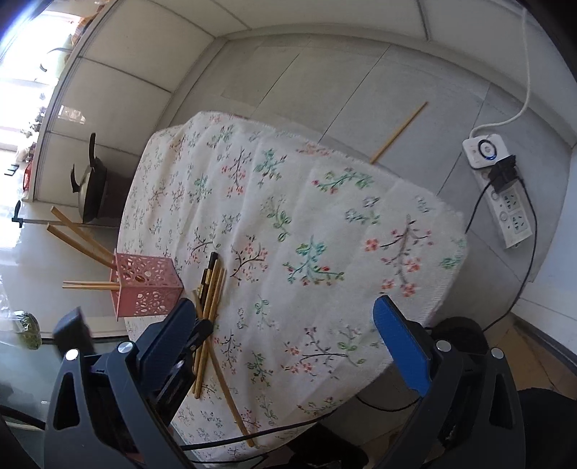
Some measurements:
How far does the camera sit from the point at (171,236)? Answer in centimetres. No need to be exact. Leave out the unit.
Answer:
34
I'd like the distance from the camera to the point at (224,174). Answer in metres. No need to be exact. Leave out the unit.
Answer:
0.27
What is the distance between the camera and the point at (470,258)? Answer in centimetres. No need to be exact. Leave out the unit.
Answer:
30
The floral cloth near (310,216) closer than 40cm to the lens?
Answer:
yep
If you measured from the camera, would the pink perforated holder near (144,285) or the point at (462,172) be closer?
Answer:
pink perforated holder near (144,285)
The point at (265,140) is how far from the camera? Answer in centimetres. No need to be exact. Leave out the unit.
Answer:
24
